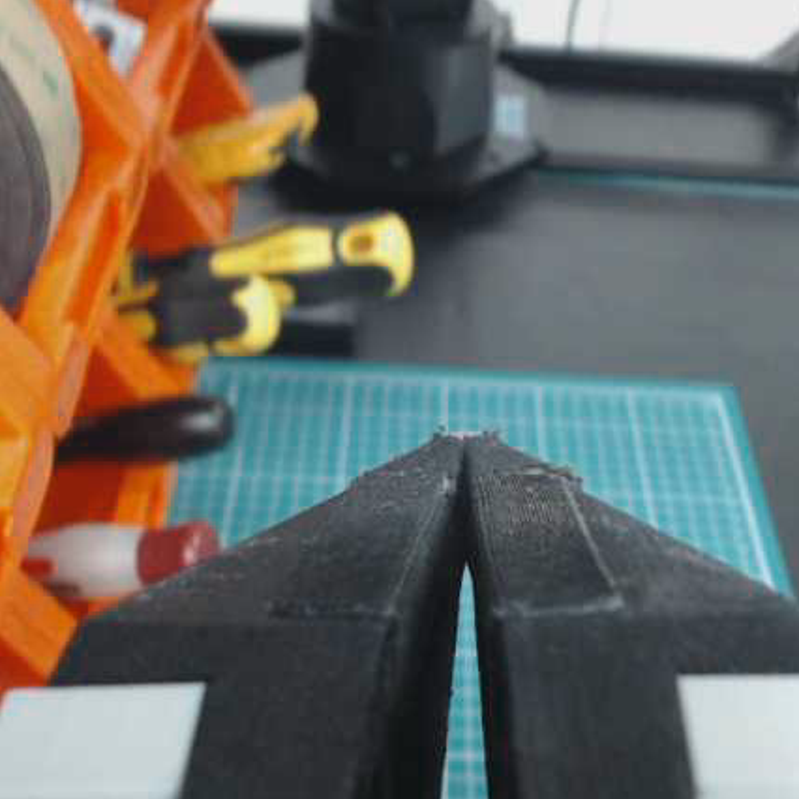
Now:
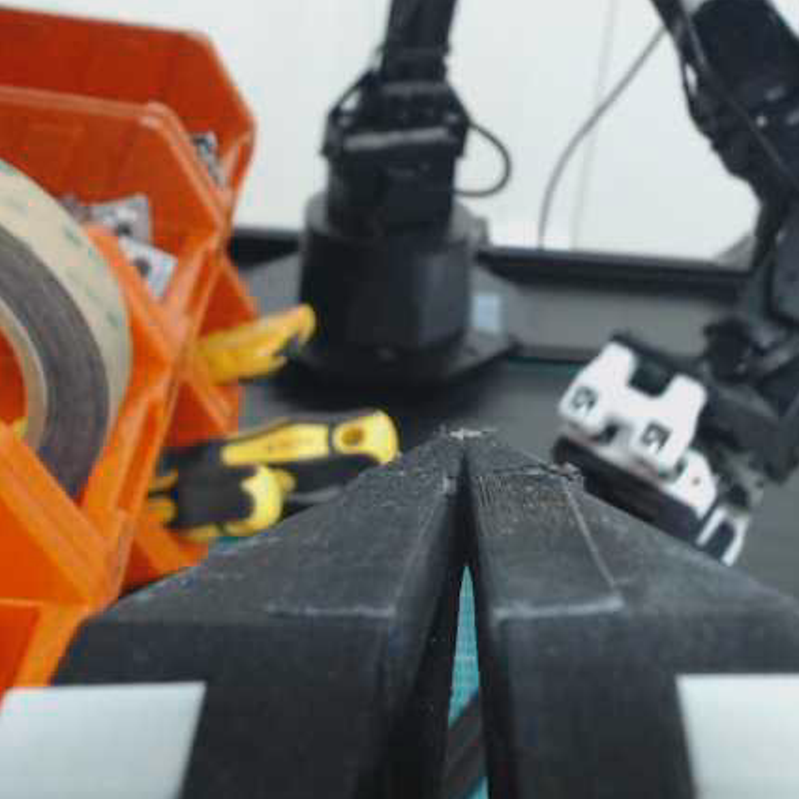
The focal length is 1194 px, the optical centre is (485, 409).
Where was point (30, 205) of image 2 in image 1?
out of view
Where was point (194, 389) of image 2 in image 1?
[176, 188]
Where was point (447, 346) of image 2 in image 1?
[467, 152]
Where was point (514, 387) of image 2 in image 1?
[542, 198]
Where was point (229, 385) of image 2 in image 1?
[221, 188]
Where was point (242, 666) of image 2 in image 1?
on the gripper
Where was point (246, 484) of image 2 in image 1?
[238, 297]
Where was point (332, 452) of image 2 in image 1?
[337, 262]
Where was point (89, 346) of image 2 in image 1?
[18, 114]
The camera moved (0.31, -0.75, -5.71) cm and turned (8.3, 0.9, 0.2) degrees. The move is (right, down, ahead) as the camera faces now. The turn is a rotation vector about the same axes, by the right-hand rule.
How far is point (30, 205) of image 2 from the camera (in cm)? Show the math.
In image 1: out of view, so can't triangulate
Depth by eye ≈ 28.2 cm
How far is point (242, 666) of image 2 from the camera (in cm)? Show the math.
In image 1: it moves with the camera, so can't triangulate
Depth by eye ≈ 7.3 cm
